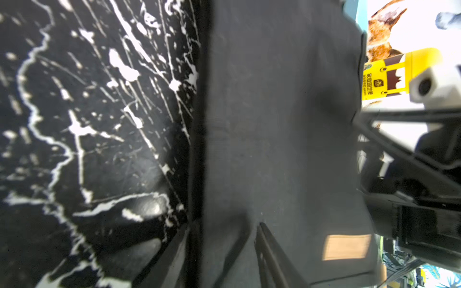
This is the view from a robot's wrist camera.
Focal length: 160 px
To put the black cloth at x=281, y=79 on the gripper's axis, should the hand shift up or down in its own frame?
up
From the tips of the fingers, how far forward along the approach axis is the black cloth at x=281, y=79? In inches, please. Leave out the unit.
2.7
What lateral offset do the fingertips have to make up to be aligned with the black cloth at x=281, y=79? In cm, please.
right by 4.3
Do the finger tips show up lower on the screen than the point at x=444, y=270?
no
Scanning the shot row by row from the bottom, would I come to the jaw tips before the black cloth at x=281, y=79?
yes
